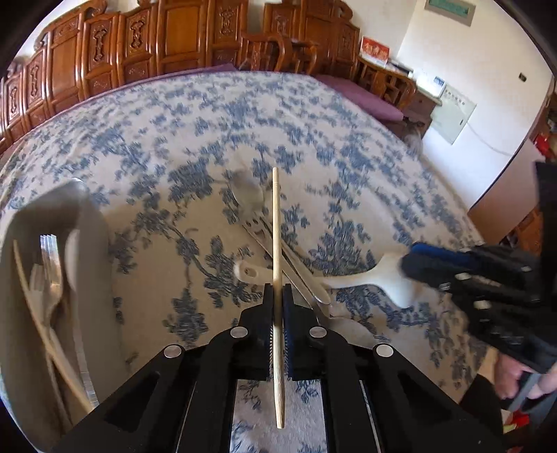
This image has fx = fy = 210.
Input: In this picture, how far from the camera is point (139, 288) in cm? Number only.
Output: 13.5
Input: distance from camera to point (414, 117) in cm? Number only.
Output: 114.0
Input: Depth reading at point (97, 231) in cm? Number only.
Output: 12.5
Input: Point (414, 117) to point (259, 329), how far in cm? Number only.
Output: 171.3
Input: Where along the depth axis is point (286, 272), counting from the camera in cm? Number only.
Output: 16.5
Input: Give me the depth of point (430, 238). In cm, please. Number only.
Output: 22.5
